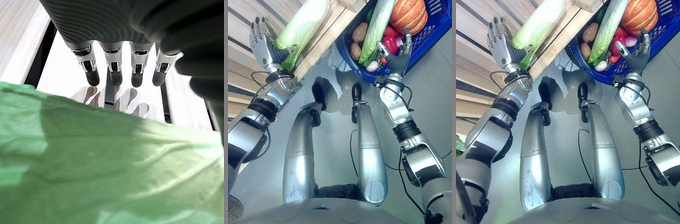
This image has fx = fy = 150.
**Question:** distance the surface at (165,157) and the surface at (38,73)
In cm, please.
**Answer:** Approx. 17.0 cm

**Question:** how far past the surface at (78,164) is the surface at (19,105), depth-wise
In cm, please.
**Answer:** Approx. 3.4 cm

**Question:** Please tell me the depth of the surface at (165,157) as seen from the camera. In cm, please.
**Answer:** Approx. 10.5 cm

**Question:** depth of the surface at (88,87) relative to the surface at (73,185), how much more
In cm, please.
**Answer:** Approx. 11.8 cm

**Question:** The surface at (62,138) — depth in cm?
**Answer:** Approx. 10.4 cm

